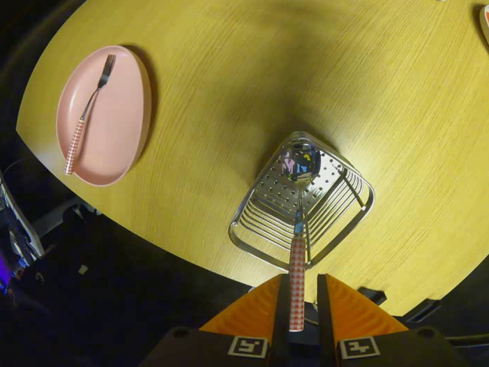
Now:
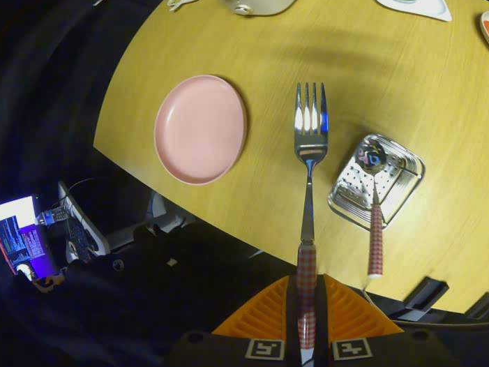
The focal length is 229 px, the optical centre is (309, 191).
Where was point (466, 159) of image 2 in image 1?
[425, 165]
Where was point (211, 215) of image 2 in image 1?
[119, 216]
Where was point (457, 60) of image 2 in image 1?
[441, 43]
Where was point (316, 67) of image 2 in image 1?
[245, 29]
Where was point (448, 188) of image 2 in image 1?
[397, 198]
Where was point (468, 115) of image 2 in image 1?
[439, 112]
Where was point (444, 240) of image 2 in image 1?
[384, 253]
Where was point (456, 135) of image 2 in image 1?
[419, 135]
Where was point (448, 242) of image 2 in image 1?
[389, 255]
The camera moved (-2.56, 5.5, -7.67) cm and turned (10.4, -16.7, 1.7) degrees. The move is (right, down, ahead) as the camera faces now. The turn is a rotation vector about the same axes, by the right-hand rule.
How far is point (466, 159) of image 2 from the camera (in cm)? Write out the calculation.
Match in image 1: (425, 165)
Lens distortion: too large to triangulate
Depth ≈ 28.1 cm
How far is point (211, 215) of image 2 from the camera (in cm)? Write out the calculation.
Match in image 1: (119, 216)
Lens distortion: too large to triangulate
Depth ≈ 40.7 cm
